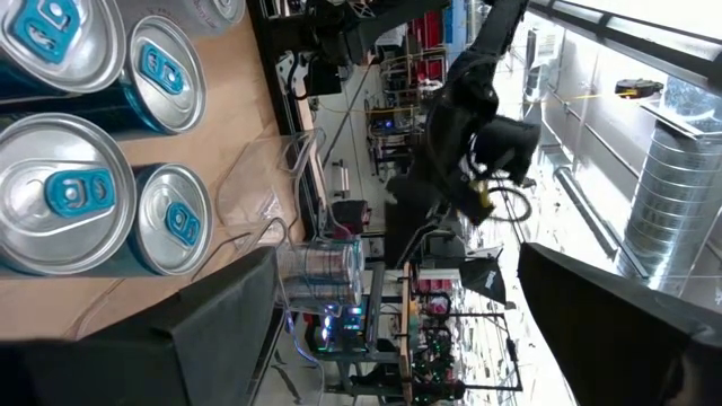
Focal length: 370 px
the teal cans alignment move from the gripper axis: Left 0.105 metres / up 0.014 metres.
jaw tips to the teal cans forward along the gripper's pointing direction: 0.015 metres.
